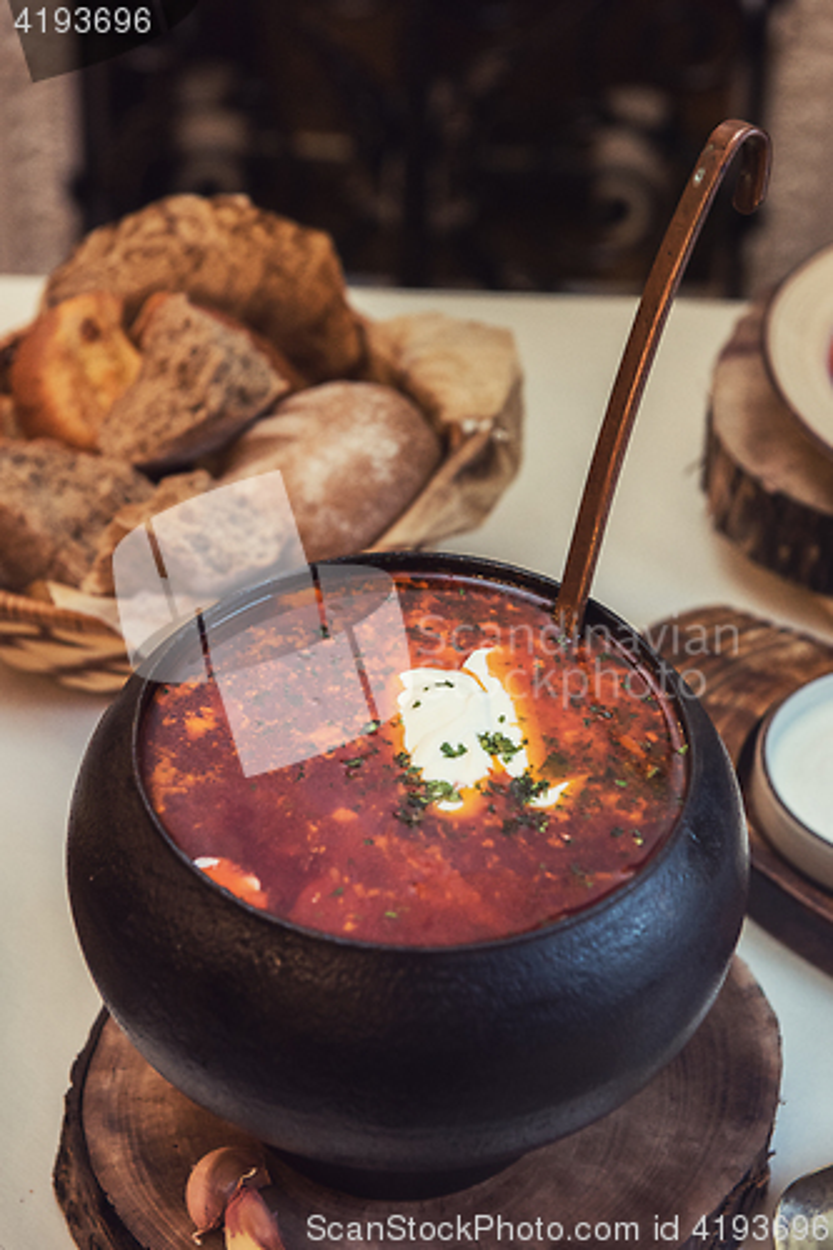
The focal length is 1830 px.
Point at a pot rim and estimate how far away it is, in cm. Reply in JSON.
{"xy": [476, 571], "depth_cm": 65.6}
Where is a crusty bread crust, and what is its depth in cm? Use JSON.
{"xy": [228, 273], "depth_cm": 96.5}
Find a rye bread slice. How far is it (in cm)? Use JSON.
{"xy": [188, 386], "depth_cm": 87.5}
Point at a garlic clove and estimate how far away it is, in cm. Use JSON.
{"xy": [221, 1183], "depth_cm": 59.1}
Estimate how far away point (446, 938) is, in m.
0.53
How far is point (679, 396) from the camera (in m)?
1.07
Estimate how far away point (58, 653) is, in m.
0.76
